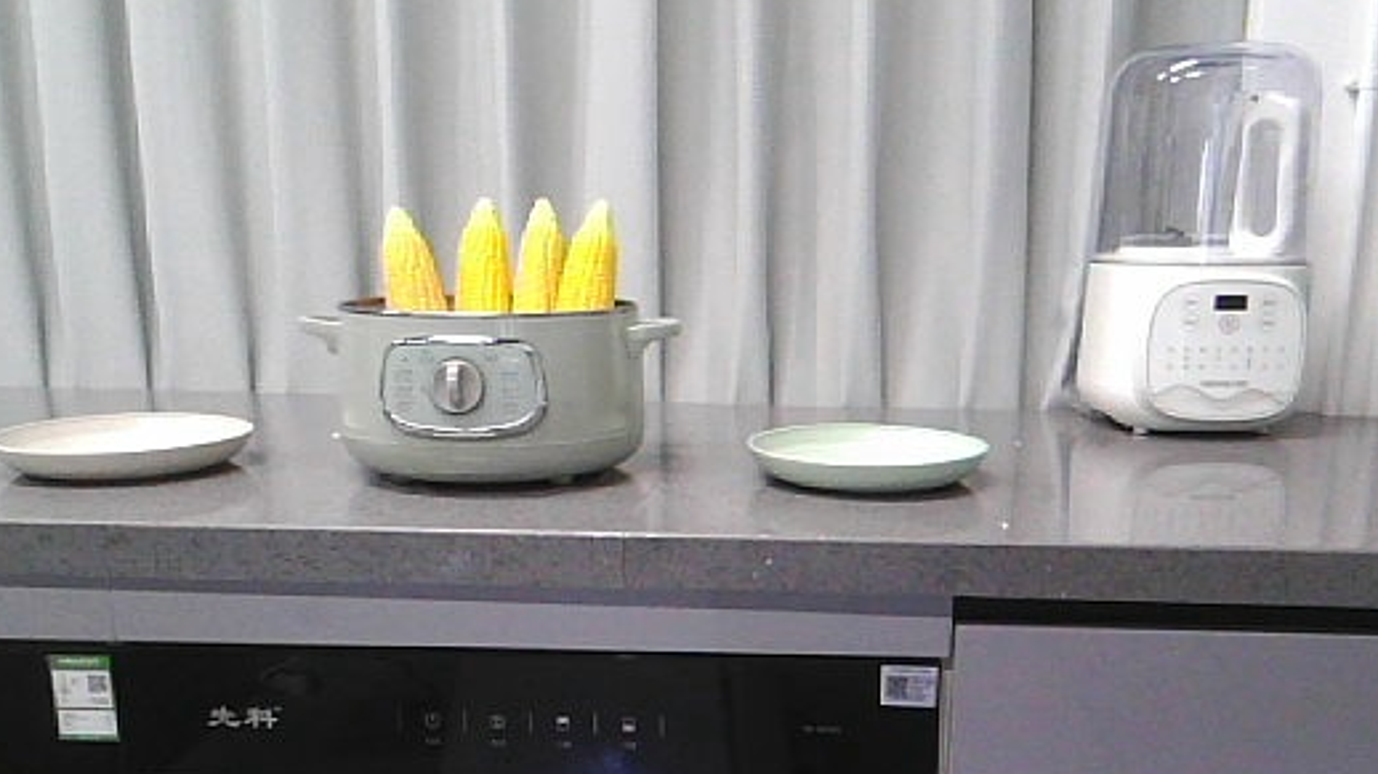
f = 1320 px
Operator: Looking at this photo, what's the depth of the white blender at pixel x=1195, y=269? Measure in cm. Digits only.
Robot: 125.7
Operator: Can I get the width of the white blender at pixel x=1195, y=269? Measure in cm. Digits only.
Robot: 21.1
